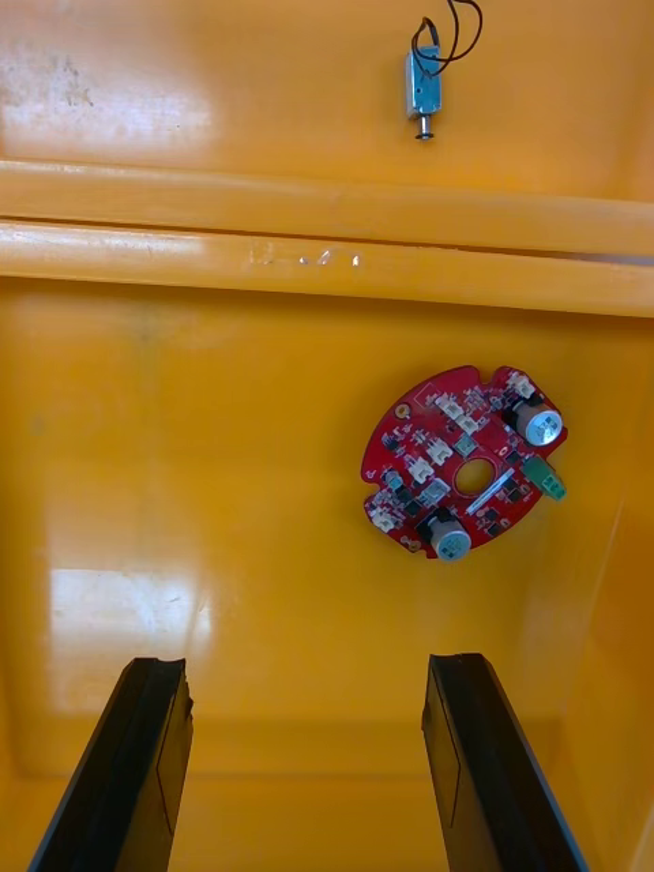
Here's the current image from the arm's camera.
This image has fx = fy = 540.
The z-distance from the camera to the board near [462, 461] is 23.1cm.
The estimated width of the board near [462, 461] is 9.0cm.
